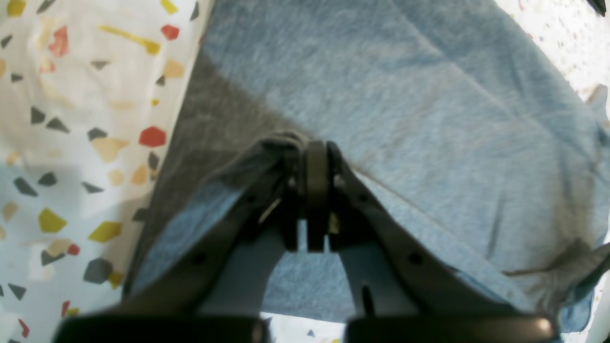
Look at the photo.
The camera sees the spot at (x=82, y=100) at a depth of 5.4 inches.
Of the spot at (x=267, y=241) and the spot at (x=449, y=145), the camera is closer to the spot at (x=267, y=241).
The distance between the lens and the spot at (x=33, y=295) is 5.3 inches.
